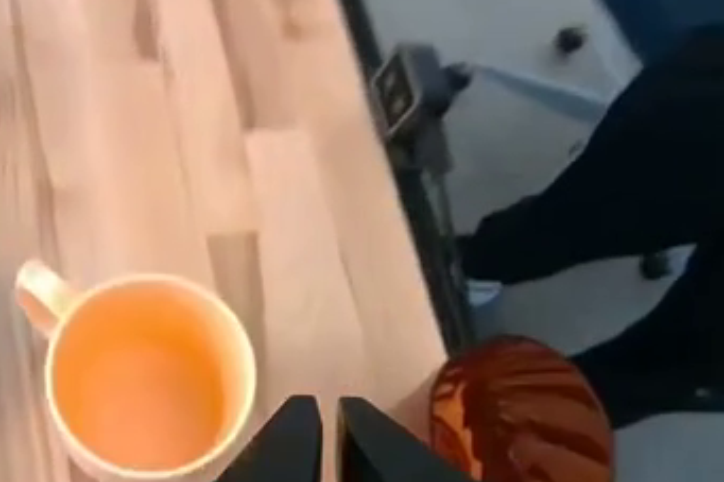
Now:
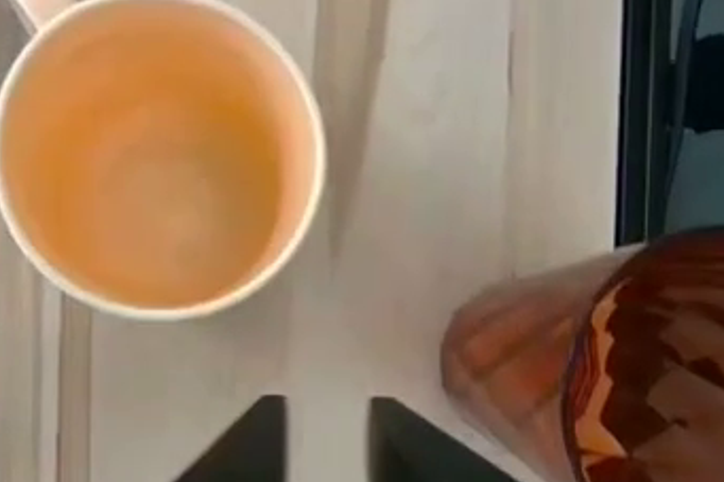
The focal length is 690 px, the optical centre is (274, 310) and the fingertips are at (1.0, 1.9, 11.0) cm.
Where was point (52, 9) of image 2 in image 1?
[65, 302]
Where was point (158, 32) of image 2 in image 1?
[129, 302]
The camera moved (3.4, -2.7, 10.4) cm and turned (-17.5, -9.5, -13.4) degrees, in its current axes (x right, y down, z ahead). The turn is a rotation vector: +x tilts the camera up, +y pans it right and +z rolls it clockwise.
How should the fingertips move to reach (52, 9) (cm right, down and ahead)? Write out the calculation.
Same point in image 1: (65, 302)
Lens distortion: small
Corrected for the turn = (65, 302) rotated by (17.5, 9.5, 13.4) degrees = (209, 52)
Shift in x = 209 − 52 = 157 px
Pixels from centre = 209 − 274 = -65 px
Depth = (focal length × move right − pixels from centre × move ahead) ÷ shift = (690 × 3.4 − (-65) × 10.4) ÷ 157 = (2346 − (-676)) ÷ 157 = 3022 ÷ 157 = 19.2 cm
Right of the camera = (x − centre x) × depth ÷ focal length = (52 − 274) × 19.2 ÷ 690 = -6.2 cm
Down from the camera = (y − centre y) × depth ÷ focal length = (9 − 310) × 19.2 ÷ 690 = -8.4 cm
From the fingertips = (right, down, depth) − fingertips = (-6.2, -8.4, 19.2) − (1.0, 1.9, 11.0) = (-7.2, -10.3, 8.2) cm
Between the fingers? no
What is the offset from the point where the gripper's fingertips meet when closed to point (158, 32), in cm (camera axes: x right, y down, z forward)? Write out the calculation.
Same point in image 1: (129, 302)
Lens distortion: small
Corrected for the turn = (129, 302) rotated by (17.5, 9.5, 13.4) degrees = (272, 66)
Shift in x = 272 − 158 = 114 px
Pixels from centre = 272 − 274 = -2 px
Depth = (focal length × move right − pixels from centre × move ahead) ÷ shift = (690 × 3.4 − (-2) × 10.4) ÷ 114 = (2346 − (-20.8)) ÷ 114 = 2366.8 ÷ 114 = 20.8 cm
Right of the camera = (x − centre x) × depth ÷ focal length = (158 − 274) × 20.8 ÷ 690 = -3.5 cm
Down from the camera = (y − centre y) × depth ÷ focal length = (32 − 310) × 20.8 ÷ 690 = -8.4 cm
From the fingertips = (right, down, depth) − fingertips = (-3.5, -8.4, 20.8) − (1.0, 1.9, 11.0) = (-4.5, -10.3, 9.8) cm
Between the fingers? no
